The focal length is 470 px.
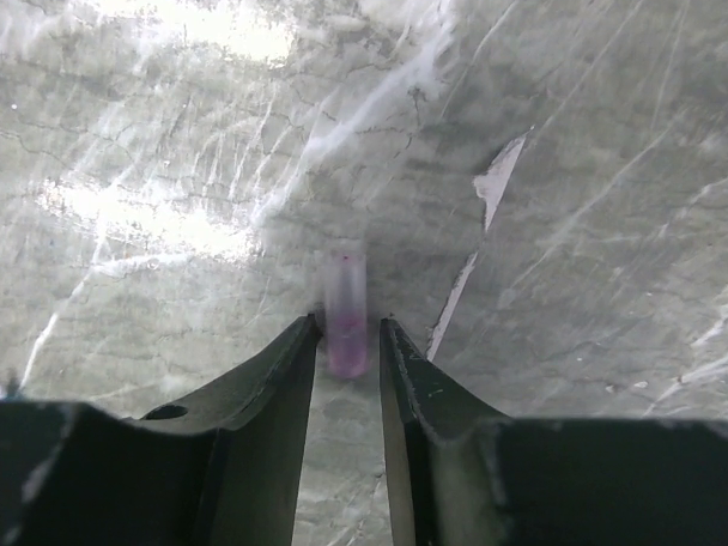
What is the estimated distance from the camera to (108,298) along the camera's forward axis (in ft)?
0.476

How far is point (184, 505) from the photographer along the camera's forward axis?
5.4cm

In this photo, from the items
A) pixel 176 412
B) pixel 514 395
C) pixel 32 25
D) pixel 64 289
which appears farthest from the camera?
pixel 514 395

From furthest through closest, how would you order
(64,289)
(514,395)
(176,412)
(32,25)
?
(514,395) > (64,289) > (32,25) > (176,412)

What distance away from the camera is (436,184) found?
13.7cm

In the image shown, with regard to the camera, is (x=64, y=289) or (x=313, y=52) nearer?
(x=313, y=52)

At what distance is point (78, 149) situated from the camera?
0.421 ft

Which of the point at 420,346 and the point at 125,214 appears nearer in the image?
the point at 125,214

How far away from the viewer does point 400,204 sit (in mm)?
139

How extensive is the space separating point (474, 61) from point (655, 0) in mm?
49

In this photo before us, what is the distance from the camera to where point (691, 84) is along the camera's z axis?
0.427 feet

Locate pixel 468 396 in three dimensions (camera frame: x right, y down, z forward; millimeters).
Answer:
(19, 23, 85)

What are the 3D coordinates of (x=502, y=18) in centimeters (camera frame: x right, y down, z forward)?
(3.6, -6.7, 12.2)

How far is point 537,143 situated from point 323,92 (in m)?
0.062

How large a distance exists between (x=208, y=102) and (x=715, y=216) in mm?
156

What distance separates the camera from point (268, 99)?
0.126 metres

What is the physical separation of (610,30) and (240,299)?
0.130m

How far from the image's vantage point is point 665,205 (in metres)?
0.143

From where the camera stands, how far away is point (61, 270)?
14.1 centimetres

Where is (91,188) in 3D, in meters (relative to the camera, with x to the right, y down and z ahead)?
(-0.078, -0.024, 0.133)

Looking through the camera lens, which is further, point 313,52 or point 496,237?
point 496,237

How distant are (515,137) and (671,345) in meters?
0.095

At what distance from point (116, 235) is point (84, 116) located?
34 millimetres
